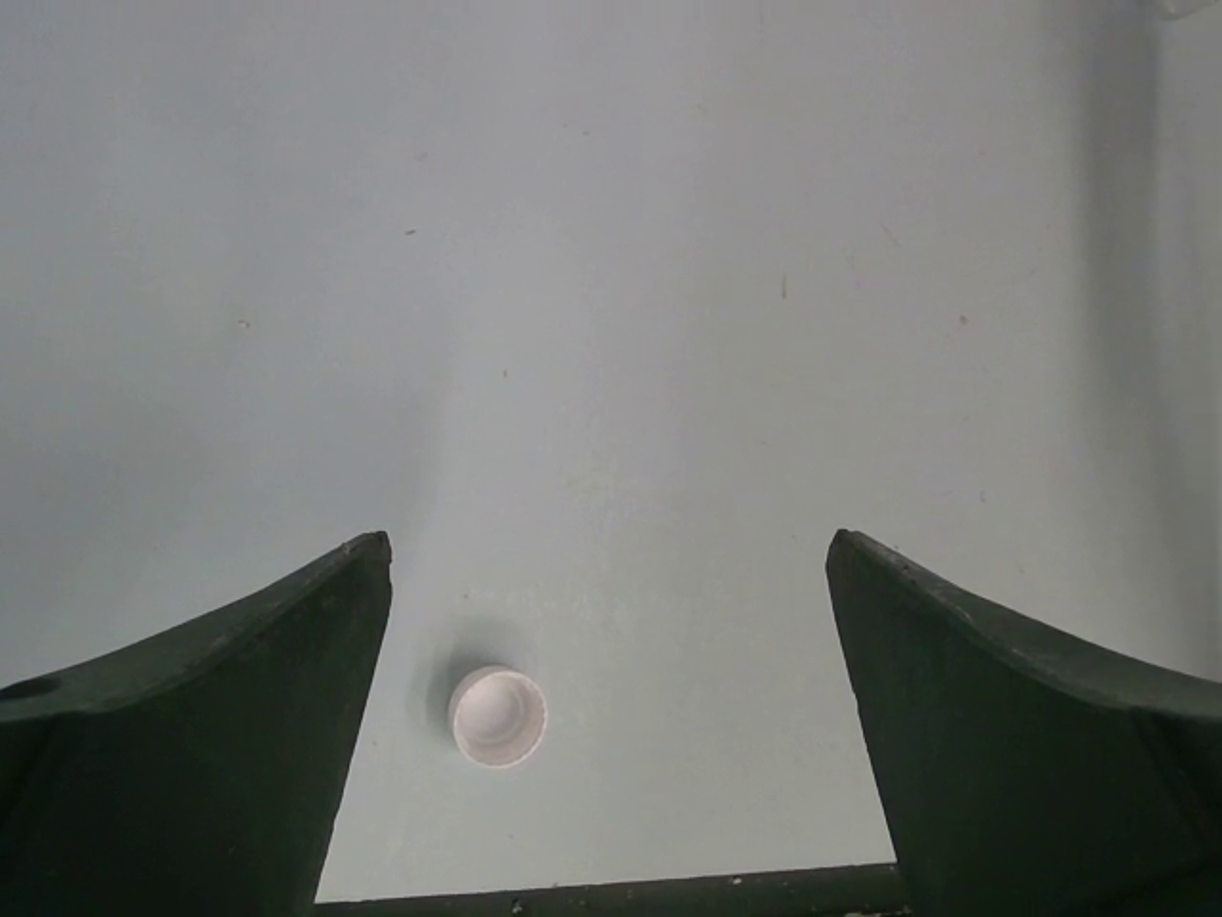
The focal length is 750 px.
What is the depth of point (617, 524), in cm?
27.4
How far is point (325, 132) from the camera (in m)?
0.238
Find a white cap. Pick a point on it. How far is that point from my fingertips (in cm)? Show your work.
Where the fingertips would meet: at (608, 553), depth ≈ 14.9 cm
White cap: at (497, 719), depth ≈ 24.7 cm
Ahead = object depth − fingertip depth = 24.7 − 14.9 = 9.8 cm
Right of the fingertips ≈ -3.8 cm
Down from the fingertips ≈ 6.7 cm
Total distance = √(ahead² + right² + down²) = √(9.8² + (-3.8)² + 6.7²) = 12.5 cm
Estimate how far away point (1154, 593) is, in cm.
40.0
